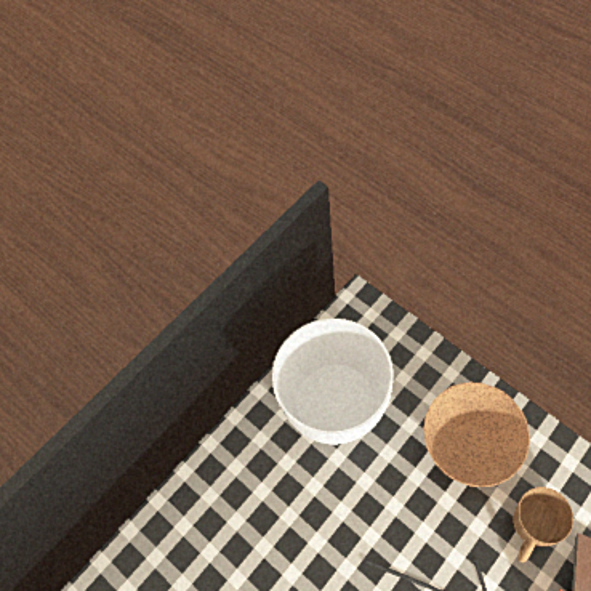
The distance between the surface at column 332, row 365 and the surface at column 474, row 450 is 0.249 m.
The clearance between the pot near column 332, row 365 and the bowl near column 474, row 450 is 0.057 m.
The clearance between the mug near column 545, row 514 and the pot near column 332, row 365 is 0.215 m.
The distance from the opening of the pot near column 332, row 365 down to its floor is 0.122 m.
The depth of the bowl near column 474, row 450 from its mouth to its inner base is 0.060 m.
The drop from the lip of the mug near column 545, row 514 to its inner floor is 0.061 m.
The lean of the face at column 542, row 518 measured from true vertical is 90°.
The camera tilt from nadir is 27°.
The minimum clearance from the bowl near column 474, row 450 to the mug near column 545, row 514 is 0.027 m.
